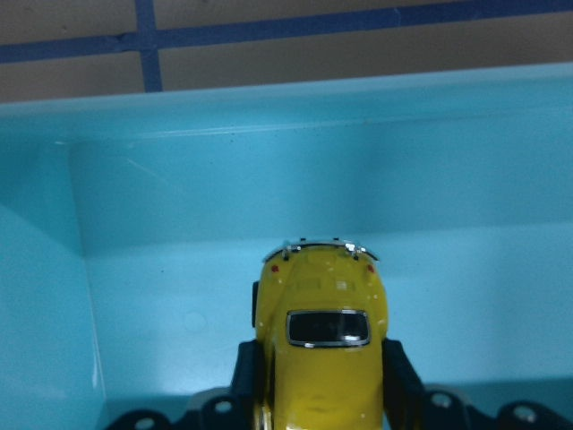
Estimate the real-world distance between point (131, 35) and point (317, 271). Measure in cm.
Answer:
about 17.5 cm
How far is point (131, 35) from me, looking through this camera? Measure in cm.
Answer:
about 22.7 cm
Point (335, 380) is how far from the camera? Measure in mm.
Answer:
about 125 mm
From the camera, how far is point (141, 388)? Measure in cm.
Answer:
about 26.1 cm
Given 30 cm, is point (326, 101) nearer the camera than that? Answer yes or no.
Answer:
yes
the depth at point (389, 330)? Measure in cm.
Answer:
about 24.9 cm
